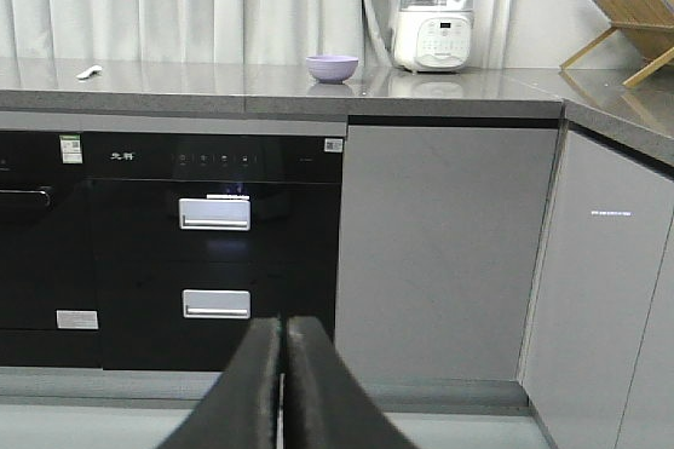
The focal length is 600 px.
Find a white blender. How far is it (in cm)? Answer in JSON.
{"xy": [432, 7], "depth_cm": 165.6}
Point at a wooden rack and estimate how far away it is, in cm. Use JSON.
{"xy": [626, 7], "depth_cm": 159.5}
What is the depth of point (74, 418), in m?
1.551
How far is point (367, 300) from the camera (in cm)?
147.8
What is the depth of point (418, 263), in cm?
143.9
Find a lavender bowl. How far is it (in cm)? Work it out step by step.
Pixel: (332, 68)
Edge pixels: (309, 69), (355, 69)
Apparent size = 355 − 309 = 46 px
Real size ≈ 11.2 cm
Depth = focal length × real size / apparent size = 600 × 11.2 / 46 = 146.1 cm
